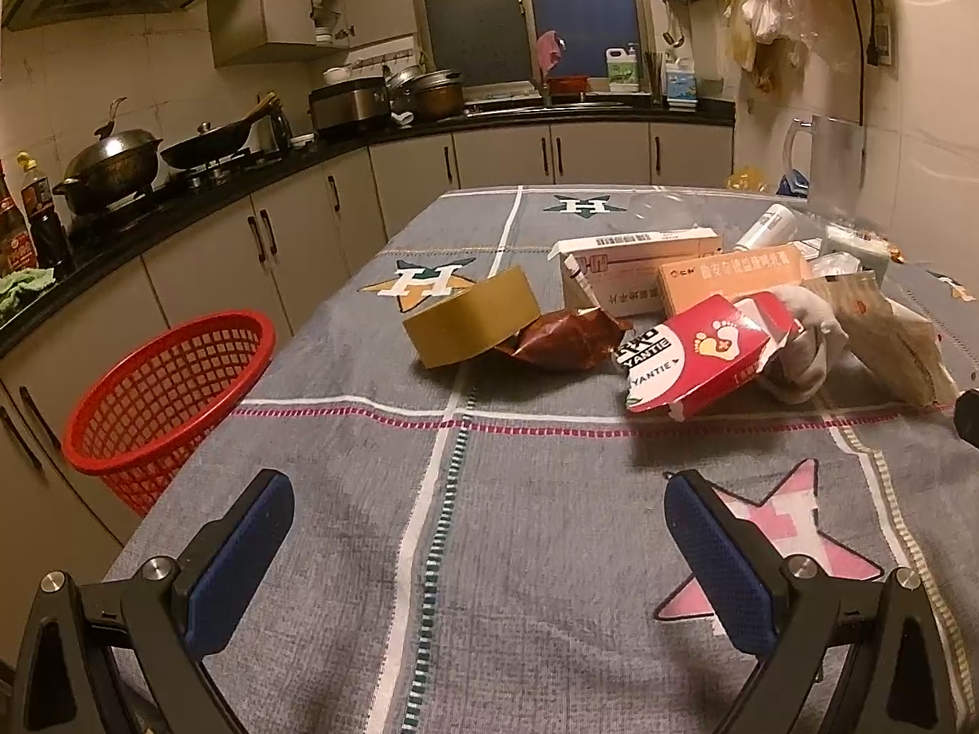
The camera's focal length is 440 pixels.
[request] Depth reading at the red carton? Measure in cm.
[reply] Around 17.3 centimeters
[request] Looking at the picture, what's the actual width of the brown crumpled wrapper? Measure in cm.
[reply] Around 3.3 centimeters
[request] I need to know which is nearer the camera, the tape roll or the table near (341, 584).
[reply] The table
